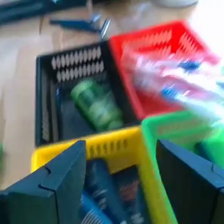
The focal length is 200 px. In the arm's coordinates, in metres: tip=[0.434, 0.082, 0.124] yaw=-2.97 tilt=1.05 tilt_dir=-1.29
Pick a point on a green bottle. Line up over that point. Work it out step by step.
Green bottle: at (96, 103)
Spot straight below the gripper: (137, 202)
Offset right in the image ≈ -0.041 m
Offset up in the image ≈ 0.121 m
Image right, in the arm's axes = (cos(yaw), sin(yaw)) = (cos(-2.97), sin(-2.97)) = (-0.985, -0.171)
Image up, in the arm's axes = (-sin(yaw), cos(yaw)) = (0.171, -0.985)
Move = offset right × image right + offset up × image up = -0.041 × (-0.985, -0.171) + 0.121 × (0.171, -0.985) = (0.061, -0.112) m
Target = tip + move = (0.434, 0.082) + (0.061, -0.112) = (0.495, -0.030) m
Length of the move = √(0.061² + (-0.112)²) = 0.128 m
Lined up to begin with (within 0.02 m)? 0.128 ≥ 0.02, so no
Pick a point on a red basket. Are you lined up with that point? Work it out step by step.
Red basket: at (152, 40)
Spot straight below the gripper: (137, 202)
Offset right in the image ≈ 0.046 m
Offset up in the image ≈ 0.223 m
Image right, in the arm's axes = (cos(yaw), sin(yaw)) = (cos(-2.97), sin(-2.97)) = (-0.985, -0.171)
Image up, in the arm's axes = (-sin(yaw), cos(yaw)) = (0.171, -0.985)
Move = offset right × image right + offset up × image up = 0.046 × (-0.985, -0.171) + 0.223 × (0.171, -0.985) = (-0.007, -0.228) m
Target = tip + move = (0.434, 0.082) + (-0.007, -0.228) = (0.427, -0.146) m
Length of the move = √((-0.007)² + (-0.228)²) = 0.228 m
Lined up (within 0.02 m)? 0.228 ≥ 0.02, so no
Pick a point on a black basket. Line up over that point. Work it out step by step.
Black basket: at (46, 93)
Spot straight below the gripper: (137, 202)
Offset right in the image ≈ -0.108 m
Offset up in the image ≈ 0.137 m
Image right, in the arm's axes = (cos(yaw), sin(yaw)) = (cos(-2.97), sin(-2.97)) = (-0.985, -0.171)
Image up, in the arm's axes = (-sin(yaw), cos(yaw)) = (0.171, -0.985)
Move = offset right × image right + offset up × image up = -0.108 × (-0.985, -0.171) + 0.137 × (0.171, -0.985) = (0.130, -0.116) m
Target = tip + move = (0.434, 0.082) + (0.130, -0.116) = (0.564, -0.034) m
Length of the move = √(0.130² + (-0.116)²) = 0.174 m
Lined up to begin with (within 0.02 m)? 0.174 ≥ 0.02, so no
